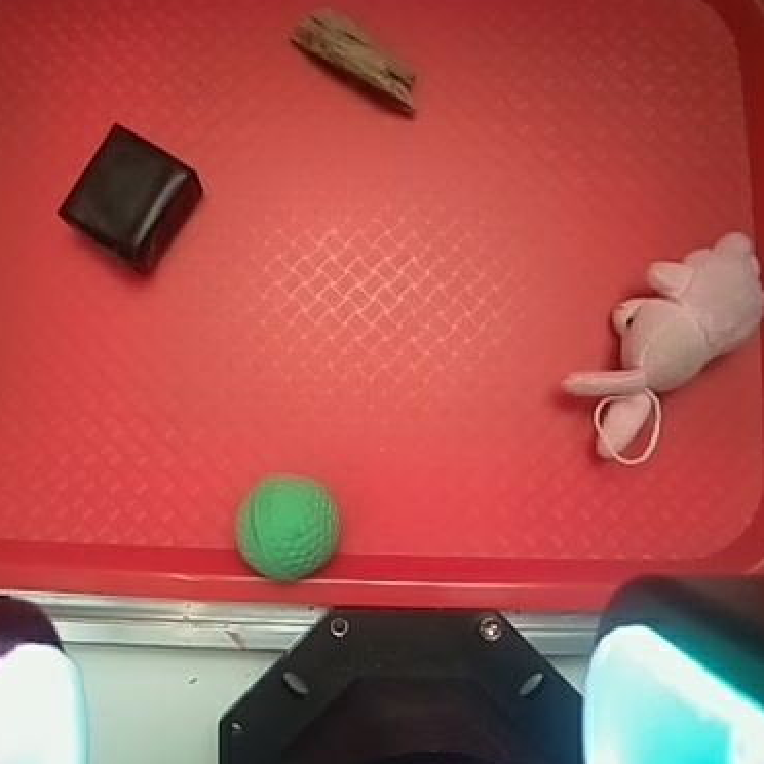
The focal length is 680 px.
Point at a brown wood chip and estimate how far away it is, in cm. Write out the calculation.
Position in the image: (352, 62)
Endpoints: (301, 20), (411, 92)
Span in the image = √((411 − 301)² + (92 − 20)²) = 131 px
Real span ≈ 6.0 cm
Distance from the camera = focal length × real span ÷ span in the image = 680 × 6.0 ÷ 131 = 31.1 cm
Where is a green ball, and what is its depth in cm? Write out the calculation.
Position in the image: (288, 526)
Endpoints: (287, 477), (287, 580)
Span in the image = 580 − 477 = 103 px
Real span ≈ 4.0 cm
Distance from the camera = focal length × real span ÷ span in the image = 680 × 4.0 ÷ 103 = 26.4 cm
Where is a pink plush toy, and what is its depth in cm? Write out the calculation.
Position in the image: (676, 331)
Endpoints: (594, 427), (751, 242)
Span in the image = √((751 − 594)² + (427 − 242)²) = 243 px
Real span ≈ 10.4 cm
Distance from the camera = focal length × real span ÷ span in the image = 680 × 10.4 ÷ 243 = 29.1 cm
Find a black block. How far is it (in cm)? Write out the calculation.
Position in the image: (132, 198)
Endpoints: (101, 246), (165, 150)
Span in the image = √((165 − 101)² + (246 − 150)²) = 115 px
Real span ≈ 4.9 cm
Distance from the camera = focal length × real span ÷ span in the image = 680 × 4.9 ÷ 115 = 29.0 cm
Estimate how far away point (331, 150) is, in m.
0.31
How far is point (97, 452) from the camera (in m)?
0.30
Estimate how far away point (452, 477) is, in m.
0.29
